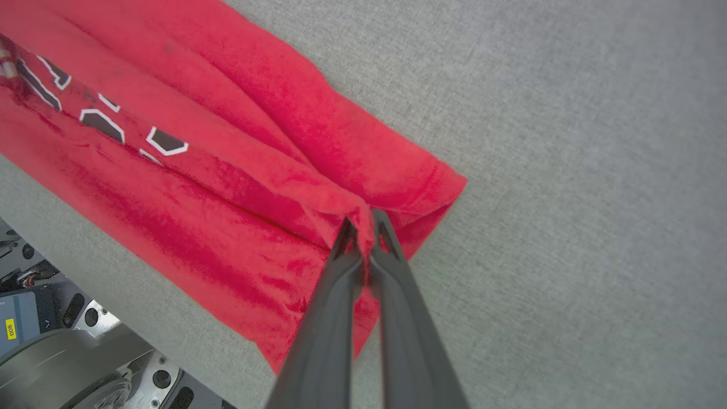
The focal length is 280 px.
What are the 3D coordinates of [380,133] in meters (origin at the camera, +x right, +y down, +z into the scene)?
(0.010, -0.036, 0.151)

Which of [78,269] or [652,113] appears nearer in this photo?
[652,113]

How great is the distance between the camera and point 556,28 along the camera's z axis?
0.151 meters

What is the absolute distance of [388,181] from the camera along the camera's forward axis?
0.149 meters

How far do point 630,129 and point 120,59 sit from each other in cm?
29.8

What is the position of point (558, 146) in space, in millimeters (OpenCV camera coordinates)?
(105, -29, 147)

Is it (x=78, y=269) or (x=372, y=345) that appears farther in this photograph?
(x=78, y=269)

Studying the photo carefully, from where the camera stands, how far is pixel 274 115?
15.7 cm

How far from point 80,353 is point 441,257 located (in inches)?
17.44

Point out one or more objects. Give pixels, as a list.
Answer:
- bunched red hem (364, 219)

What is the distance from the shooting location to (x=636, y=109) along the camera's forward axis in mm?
146

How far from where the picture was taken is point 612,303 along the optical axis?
143 mm

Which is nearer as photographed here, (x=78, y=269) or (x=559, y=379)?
(x=559, y=379)

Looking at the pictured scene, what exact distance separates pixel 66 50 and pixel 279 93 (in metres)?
0.138

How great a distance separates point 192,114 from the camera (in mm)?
149

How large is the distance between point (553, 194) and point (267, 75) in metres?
0.170

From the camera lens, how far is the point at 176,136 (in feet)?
0.501

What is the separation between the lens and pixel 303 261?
14.9 cm
